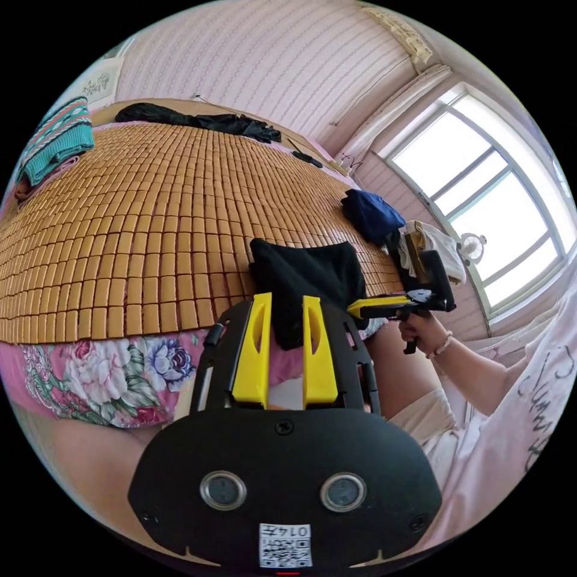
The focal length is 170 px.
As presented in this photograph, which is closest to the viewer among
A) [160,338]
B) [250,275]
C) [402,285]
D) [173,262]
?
[160,338]

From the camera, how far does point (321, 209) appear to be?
0.583 metres

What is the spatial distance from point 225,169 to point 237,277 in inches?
15.03

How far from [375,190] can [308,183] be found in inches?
61.44

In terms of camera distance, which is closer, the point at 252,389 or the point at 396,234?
the point at 252,389

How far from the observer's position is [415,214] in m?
1.384

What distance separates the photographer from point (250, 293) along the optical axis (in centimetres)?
26.6

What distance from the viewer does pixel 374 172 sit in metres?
1.609

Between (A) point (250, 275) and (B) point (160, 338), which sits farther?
(A) point (250, 275)

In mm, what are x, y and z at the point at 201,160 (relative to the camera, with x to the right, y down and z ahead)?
(-263, -394, 366)

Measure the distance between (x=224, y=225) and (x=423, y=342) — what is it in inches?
17.39

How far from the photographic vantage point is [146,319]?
0.167 meters

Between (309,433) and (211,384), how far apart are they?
0.146ft

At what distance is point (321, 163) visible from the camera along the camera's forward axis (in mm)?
967

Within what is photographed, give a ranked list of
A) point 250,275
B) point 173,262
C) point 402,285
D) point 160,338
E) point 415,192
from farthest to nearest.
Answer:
point 415,192, point 402,285, point 250,275, point 173,262, point 160,338

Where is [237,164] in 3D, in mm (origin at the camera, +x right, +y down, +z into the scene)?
(-175, -424, 445)

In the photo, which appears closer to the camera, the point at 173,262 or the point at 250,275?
the point at 173,262

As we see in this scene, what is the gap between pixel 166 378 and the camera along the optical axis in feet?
0.514

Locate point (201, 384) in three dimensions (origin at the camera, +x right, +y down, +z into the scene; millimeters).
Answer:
(-40, 40, 63)

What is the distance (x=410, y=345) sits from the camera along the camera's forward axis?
10.52 inches

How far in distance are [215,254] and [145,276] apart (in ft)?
0.384

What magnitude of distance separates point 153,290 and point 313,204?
1.886ft

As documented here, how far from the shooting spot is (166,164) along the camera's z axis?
29.0cm
